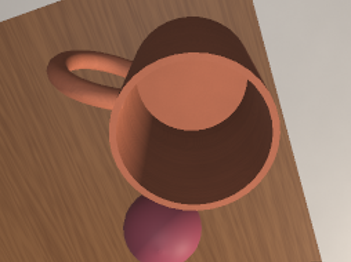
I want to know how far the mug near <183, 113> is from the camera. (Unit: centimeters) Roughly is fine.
29 centimeters
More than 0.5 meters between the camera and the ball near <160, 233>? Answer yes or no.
no
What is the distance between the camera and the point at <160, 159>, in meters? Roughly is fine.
0.24 meters
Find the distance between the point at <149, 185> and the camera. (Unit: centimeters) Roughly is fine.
21 centimeters
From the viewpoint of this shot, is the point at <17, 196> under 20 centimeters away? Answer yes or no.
no
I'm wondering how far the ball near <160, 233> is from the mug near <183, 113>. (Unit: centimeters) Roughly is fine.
7 centimeters
